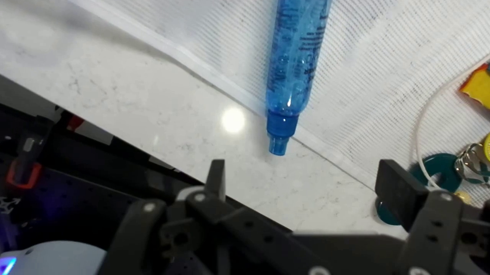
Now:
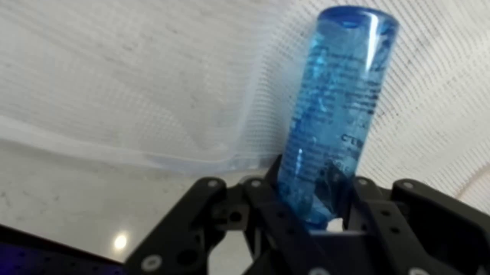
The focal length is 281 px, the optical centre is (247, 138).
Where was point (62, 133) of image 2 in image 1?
[126, 27]
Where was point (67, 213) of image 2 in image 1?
[123, 104]
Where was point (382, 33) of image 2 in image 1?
out of view
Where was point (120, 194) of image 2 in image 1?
[164, 89]
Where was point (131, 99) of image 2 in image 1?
out of view
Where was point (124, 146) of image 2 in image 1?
[170, 41]
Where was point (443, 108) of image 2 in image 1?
[426, 16]
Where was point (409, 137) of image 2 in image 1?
[399, 45]
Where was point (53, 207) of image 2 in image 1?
[113, 97]
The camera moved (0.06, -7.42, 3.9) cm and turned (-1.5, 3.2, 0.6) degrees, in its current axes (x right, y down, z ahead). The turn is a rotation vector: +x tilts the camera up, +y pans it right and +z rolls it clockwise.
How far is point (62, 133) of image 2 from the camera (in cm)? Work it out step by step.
In image 1: (126, 27)
Lens distortion: small
Corrected for the turn = (126, 27) rotated by (1.5, -3.2, -0.6) degrees = (104, 17)
Shift in y = 17 − 133 = -116 px
Pixels from centre = 17 − 138 = -121 px
Depth = (focal length × move down − pixels from centre × move ahead) ÷ shift = (281 × (-7.42) − (-121) × 3.9) ÷ (-116) = (-2085.02 − (-471.9)) ÷ (-116) = -1613.12 ÷ (-116) = 13.9 cm
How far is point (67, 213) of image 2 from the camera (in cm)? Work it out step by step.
In image 1: (123, 104)
Lens distortion: small
Corrected for the turn = (123, 104) rotated by (1.5, -3.2, -0.6) degrees = (103, 97)
Shift in y = 97 − 213 = -116 px
Pixels from centre = 97 − 138 = -41 px
Depth = (focal length × move down − pixels from centre × move ahead) ÷ shift = (281 × (-7.42) − (-41) × 3.9) ÷ (-116) = (-2085.02 − (-159.9)) ÷ (-116) = -1925.12 ÷ (-116) = 16.6 cm
